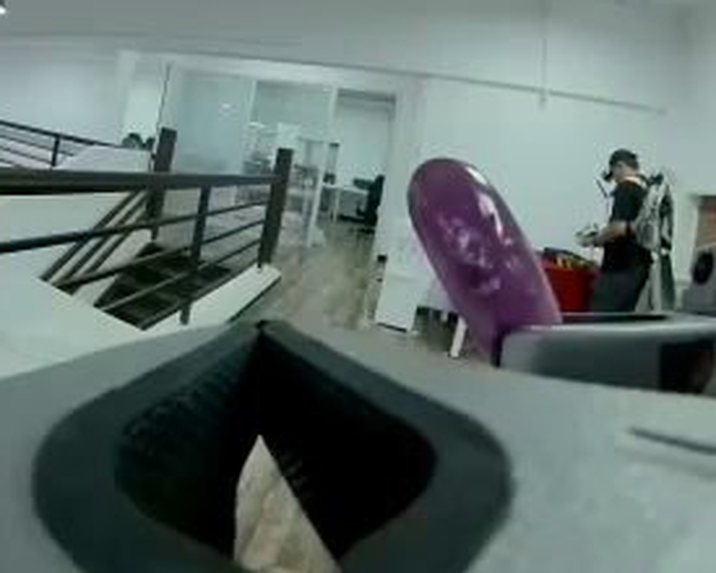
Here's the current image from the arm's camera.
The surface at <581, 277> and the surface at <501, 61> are 2.0 meters apart.
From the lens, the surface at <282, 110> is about 5.2 meters away.
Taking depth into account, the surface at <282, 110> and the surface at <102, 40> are 2.7 meters apart.
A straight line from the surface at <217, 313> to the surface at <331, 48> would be 2.7 meters long.
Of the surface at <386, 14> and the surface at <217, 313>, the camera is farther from the surface at <386, 14>.
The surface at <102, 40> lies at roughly 3.3 meters from the camera.
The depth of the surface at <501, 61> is 3.3 meters.
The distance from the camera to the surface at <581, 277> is 3.0 meters.
